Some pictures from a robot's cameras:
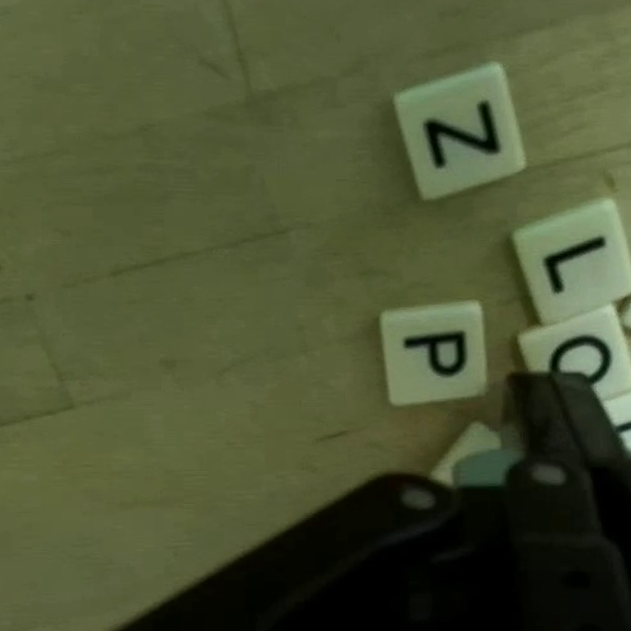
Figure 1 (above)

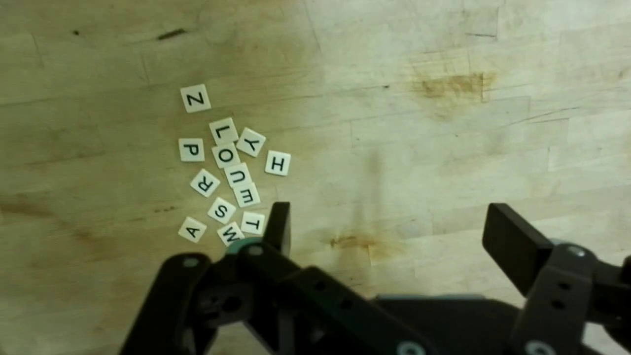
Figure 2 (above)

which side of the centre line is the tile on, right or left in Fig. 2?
Left.

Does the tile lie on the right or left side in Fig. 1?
Right.

